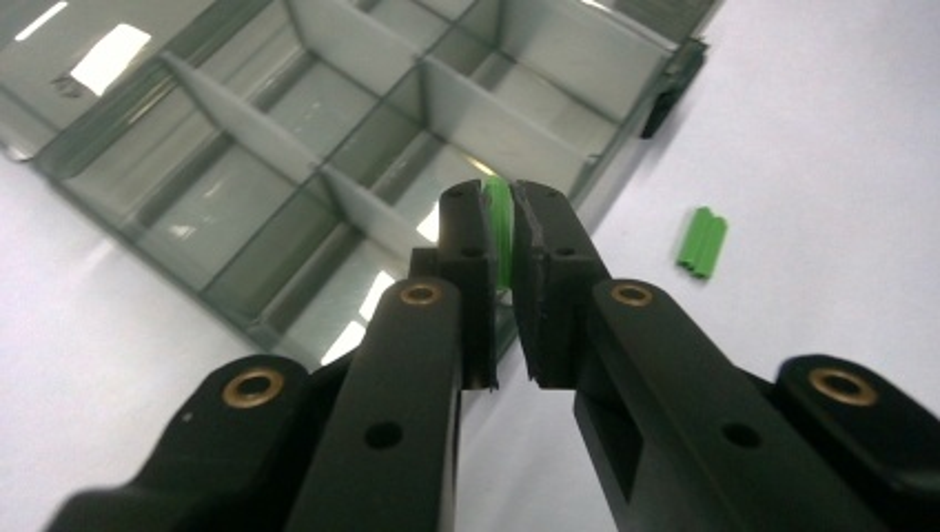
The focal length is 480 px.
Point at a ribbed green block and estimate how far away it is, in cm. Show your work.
Location: (701, 240)
Edge pixels: (684, 236), (720, 248)
Size in pixels = √((720 - 684)² + (248 - 236)²) = 38 px
True size ≈ 1.4 cm
Distance from the camera = focal length · true size / size in pixels = 480 · 1.4 / 38 = 17.7 cm
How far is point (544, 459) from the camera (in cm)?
15.3
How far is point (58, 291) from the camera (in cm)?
16.3
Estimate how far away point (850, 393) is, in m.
0.059
